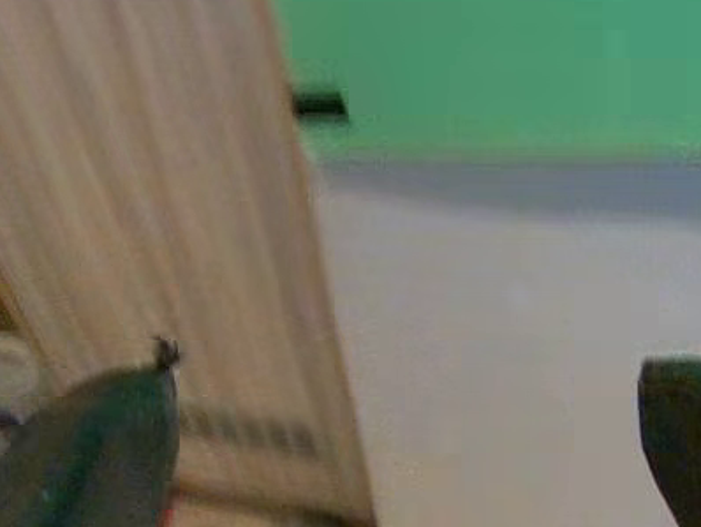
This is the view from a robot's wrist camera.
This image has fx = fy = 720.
Question: Would you say point (32,81) lies more than 40 inches from where the camera is? (yes/no)
Answer: No.

Question: Give me the range from the camera to point (575,14). Report lengths in inches. Roughly is fine. Digits only.
Answer: 14

Question: Any idea how far point (465,356) is from point (453,321)? Report lengths in inches. Roughly is fine. Digits only.
Answer: 1

